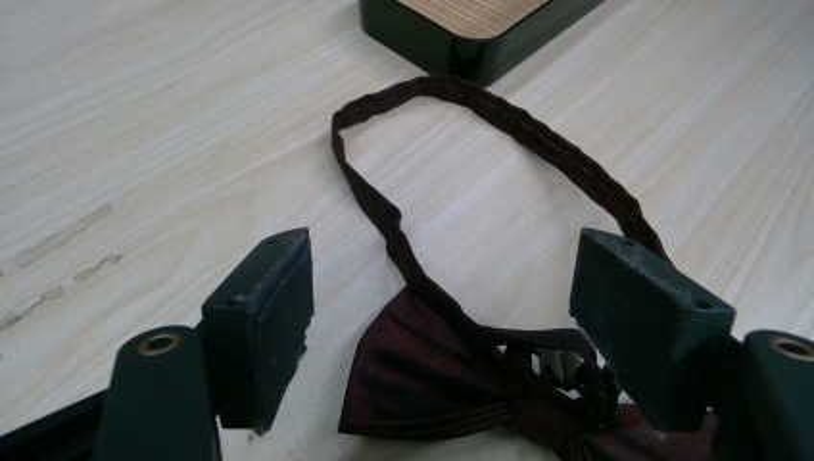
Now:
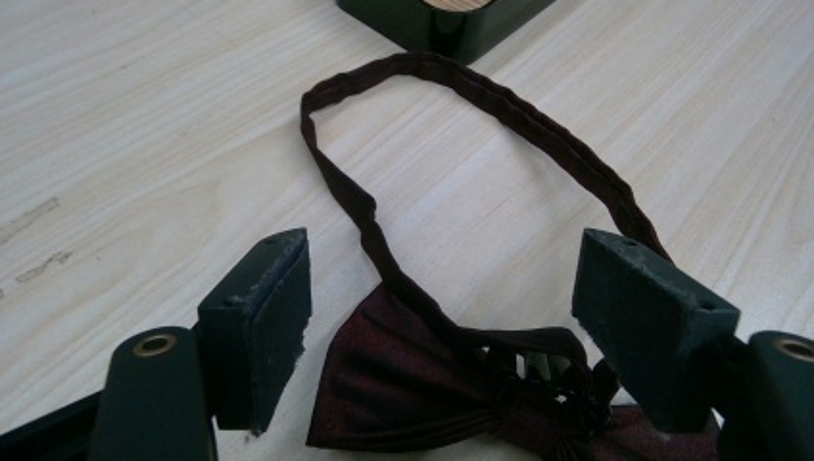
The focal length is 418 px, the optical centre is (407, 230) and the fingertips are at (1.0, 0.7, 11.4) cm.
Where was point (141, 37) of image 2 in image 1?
[184, 59]
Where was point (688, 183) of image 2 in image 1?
[694, 200]
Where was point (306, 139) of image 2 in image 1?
[336, 153]
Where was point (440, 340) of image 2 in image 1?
[460, 340]
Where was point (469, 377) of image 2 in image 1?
[487, 373]
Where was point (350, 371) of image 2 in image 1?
[377, 366]
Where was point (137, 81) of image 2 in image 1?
[180, 100]
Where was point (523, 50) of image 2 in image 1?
[537, 74]
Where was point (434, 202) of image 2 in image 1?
[455, 214]
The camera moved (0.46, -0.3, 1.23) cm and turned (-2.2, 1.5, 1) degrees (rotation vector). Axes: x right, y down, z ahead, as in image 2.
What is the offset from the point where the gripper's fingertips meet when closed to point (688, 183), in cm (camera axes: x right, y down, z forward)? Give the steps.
In image 1: (694, 200)
Lens distortion: small
Without the rotation = (694, 200) rotated by (2.2, -1.5, -1) degrees = (679, 180)
Shift in x = 679 - 688 = -9 px, too small to triangulate
Estimated depth ~ 17.6 cm
Right of the camera ~ 12.0 cm
Down from the camera ~ -2.0 cm
Offset = (right, down, depth) - fingertips = (12.0, -2.0, 17.6) - (1.0, 0.7, 11.4) = (11.0, -2.7, 6.2) cm
Would closing now pinch that exact spot? no
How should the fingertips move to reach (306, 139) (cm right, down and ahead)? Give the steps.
In image 1: (336, 153)
Lens distortion: small
Without the rotation = (336, 153) rotated by (2.2, -1.5, -1) degrees = (323, 137)
Shift in x = 323 - 306 = 17 px
Pixels from centre = 323 - 407 = -84 px
Depth = (focal length * move right - pixels from centre * move ahead) / shift = (418 * 0.46 - (-84) * 1.23) / 17 = (192.28 - (-103.32)) / 17 = 295.6 / 17 = 17.4 cm
Right of the camera = (x - centre x) * depth / focal length = (306 - 407) * 17.4 / 418 = -4.2 cm
Down from the camera = (y - centre y) * depth / focal length = (139 - 230) * 17.4 / 418 = -3.8 cm
Offset = (right, down, depth) - fingertips = (-4.2, -3.8, 17.4) - (1.0, 0.7, 11.4) = (-5.2, -4.5, 6.0) cm
Would closing now pinch that exact spot? no
